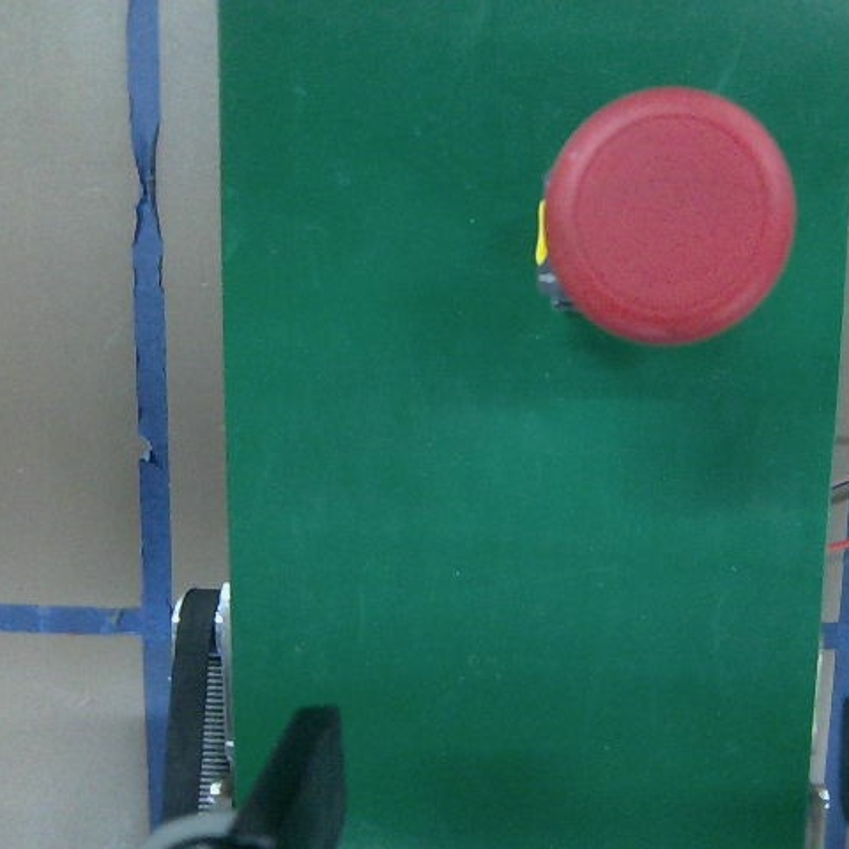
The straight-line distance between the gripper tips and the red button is 10 centimetres.
